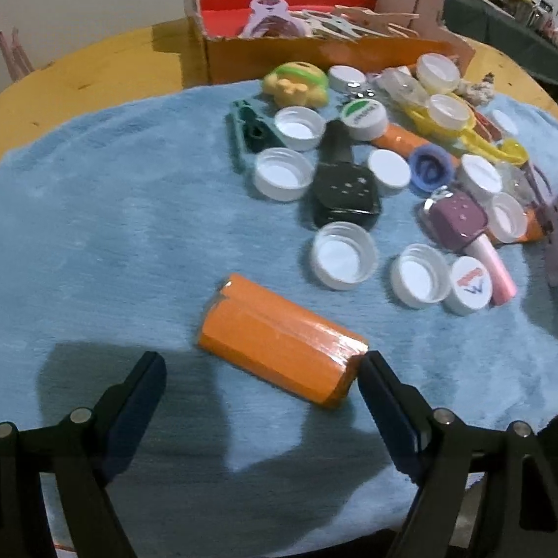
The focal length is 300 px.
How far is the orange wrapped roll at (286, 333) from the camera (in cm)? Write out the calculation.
Actual size ≈ 3.5 cm
Edges: (263, 380), (300, 306)
Size in pixels = √((300 − 263)² + (380 − 306)²) = 83 px
Depth = focal length × actual size / size in pixels = 300 × 3.5 / 83 = 12.7 cm
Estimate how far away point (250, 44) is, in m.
0.170
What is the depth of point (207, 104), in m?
0.192
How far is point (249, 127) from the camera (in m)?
0.169
